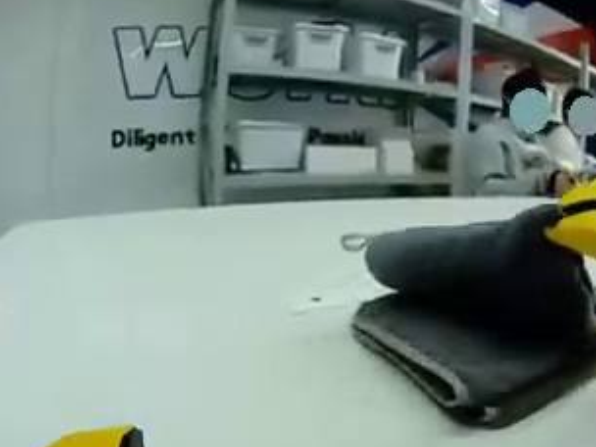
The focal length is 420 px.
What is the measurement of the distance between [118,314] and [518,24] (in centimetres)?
329.3

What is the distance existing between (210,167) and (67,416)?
91.51 inches

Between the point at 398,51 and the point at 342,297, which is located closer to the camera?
the point at 342,297

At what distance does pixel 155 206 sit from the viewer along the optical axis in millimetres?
2497

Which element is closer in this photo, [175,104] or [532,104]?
[532,104]

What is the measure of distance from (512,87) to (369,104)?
1341mm

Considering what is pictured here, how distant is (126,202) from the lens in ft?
7.921

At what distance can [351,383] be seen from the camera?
260 mm

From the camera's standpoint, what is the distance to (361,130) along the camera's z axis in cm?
292.6

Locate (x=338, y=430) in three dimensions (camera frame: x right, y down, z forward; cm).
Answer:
(1.9, 11.5, 21.2)

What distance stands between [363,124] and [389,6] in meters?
0.877

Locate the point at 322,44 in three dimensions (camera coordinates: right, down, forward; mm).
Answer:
(95, -930, 2025)

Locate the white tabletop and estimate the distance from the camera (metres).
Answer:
(238, 428), 0.214 metres

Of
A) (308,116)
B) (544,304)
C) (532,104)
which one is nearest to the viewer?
(544,304)

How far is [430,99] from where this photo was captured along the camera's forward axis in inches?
118.06

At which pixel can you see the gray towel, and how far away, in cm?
(489, 320), 28.2 cm

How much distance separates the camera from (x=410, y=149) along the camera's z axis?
8.824 ft

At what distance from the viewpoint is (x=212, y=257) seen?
55.3 cm

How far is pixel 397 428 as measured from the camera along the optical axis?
0.209 meters
